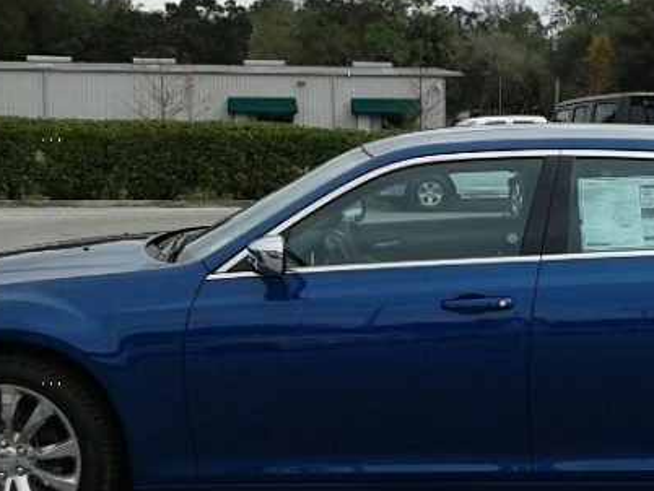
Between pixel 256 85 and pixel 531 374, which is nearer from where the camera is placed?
pixel 531 374

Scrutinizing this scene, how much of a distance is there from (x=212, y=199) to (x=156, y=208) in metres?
1.66

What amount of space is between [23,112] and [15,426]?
5379 centimetres

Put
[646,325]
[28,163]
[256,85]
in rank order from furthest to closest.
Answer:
1. [256,85]
2. [28,163]
3. [646,325]

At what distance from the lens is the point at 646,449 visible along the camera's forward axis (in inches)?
170

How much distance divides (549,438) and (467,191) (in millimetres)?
955

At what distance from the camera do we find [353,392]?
174 inches

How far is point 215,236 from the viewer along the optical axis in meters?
4.92

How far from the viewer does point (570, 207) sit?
14.7 ft

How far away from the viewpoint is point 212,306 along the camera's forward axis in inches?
178

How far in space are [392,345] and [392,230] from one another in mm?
460

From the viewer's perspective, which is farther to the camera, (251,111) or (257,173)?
(251,111)

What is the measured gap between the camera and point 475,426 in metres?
4.37

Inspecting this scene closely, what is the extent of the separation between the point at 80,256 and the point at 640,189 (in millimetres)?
2229

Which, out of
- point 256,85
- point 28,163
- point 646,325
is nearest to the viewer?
point 646,325

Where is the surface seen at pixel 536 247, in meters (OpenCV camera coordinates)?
(0.76, 0.01, 4.44)

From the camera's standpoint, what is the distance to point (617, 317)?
14.0ft

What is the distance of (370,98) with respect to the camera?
197 ft

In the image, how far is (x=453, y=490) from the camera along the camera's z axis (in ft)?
14.6

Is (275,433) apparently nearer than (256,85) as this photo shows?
Yes

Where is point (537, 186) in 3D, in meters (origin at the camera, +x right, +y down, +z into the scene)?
(0.78, -0.22, 4.54)

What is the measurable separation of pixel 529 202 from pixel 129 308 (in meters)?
1.49

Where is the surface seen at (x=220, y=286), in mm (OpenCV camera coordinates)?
(-374, 145, 4543)
